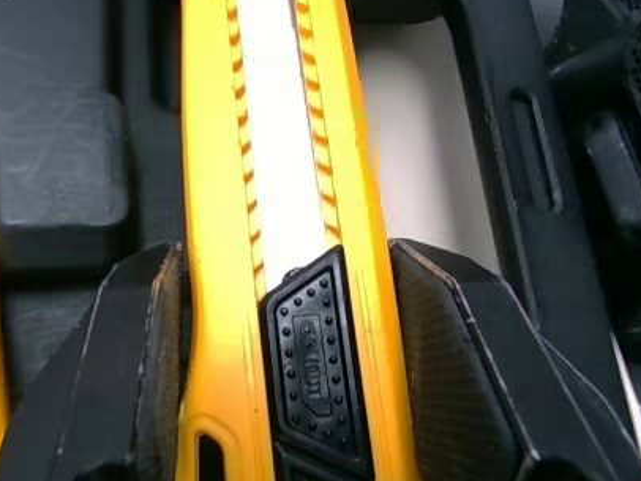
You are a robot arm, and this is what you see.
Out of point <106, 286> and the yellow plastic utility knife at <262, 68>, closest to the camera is point <106, 286>.
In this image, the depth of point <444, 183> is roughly 0.14 metres.
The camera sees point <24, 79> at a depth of 0.12 metres.
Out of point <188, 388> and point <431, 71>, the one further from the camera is point <431, 71>.
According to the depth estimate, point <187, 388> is 0.09 metres from the camera.
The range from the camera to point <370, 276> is 0.09 metres.
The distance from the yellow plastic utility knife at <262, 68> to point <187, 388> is 0.06 metres.
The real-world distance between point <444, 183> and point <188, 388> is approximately 0.08 metres.
